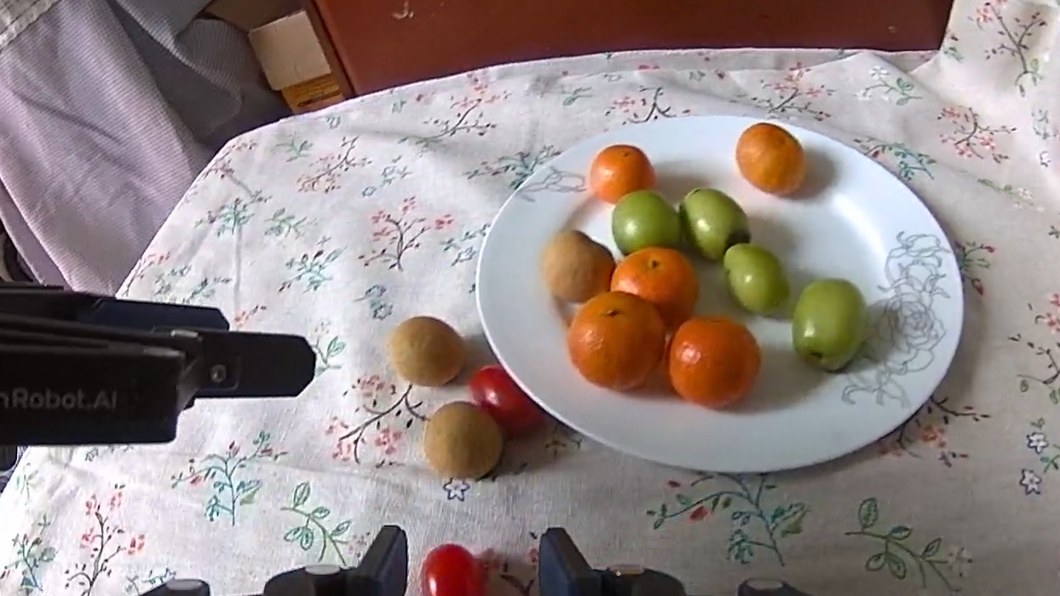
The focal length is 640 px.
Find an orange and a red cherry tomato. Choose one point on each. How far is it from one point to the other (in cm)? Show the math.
Orange: at (615, 337), depth ≈ 20.0 cm
Red cherry tomato: at (450, 575), depth ≈ 18.4 cm
Offset across the image ≈ 8.9 cm
Depth offset = 20.0 - 18.4 = 1.6 cm
Distance = √(offset across the image² + depth offset²) = √(8.9² + 1.6²) = 9.0 cm
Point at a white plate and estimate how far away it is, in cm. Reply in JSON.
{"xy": [857, 225], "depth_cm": 23.3}
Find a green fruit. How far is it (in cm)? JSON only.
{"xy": [828, 314], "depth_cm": 18.8}
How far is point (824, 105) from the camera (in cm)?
29.7
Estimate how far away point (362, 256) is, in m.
0.319
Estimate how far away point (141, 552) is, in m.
0.244
